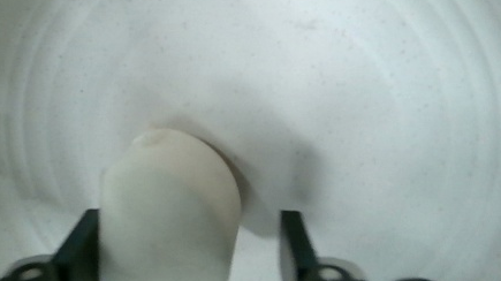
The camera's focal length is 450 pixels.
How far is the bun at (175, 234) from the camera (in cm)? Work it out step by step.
Real size ≈ 4.2 cm
Endpoints: (100, 234), (236, 234)
Size in the image = 236 − 100 = 136 px
Distance = focal length × real size ÷ size in the image = 450 × 4.2 ÷ 136 = 13.9 cm
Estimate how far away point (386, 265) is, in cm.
16.0
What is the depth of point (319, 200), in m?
0.161
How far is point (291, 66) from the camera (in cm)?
14.7
